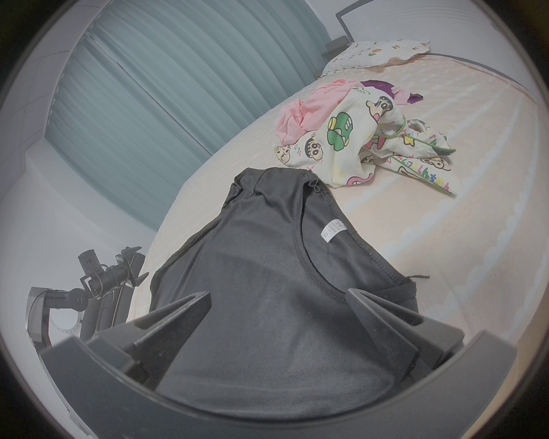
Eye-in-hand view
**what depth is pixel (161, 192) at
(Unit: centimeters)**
I'd estimate 164.3 cm.

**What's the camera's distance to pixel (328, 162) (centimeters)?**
It's about 19.1 cm away.

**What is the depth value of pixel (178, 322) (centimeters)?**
It's roughly 5.7 cm from the lens.

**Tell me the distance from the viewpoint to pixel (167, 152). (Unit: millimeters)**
Close to 1330 mm.

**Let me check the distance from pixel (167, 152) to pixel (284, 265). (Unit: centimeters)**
Straight line: 183.6 cm.

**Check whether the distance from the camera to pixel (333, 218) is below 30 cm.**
yes

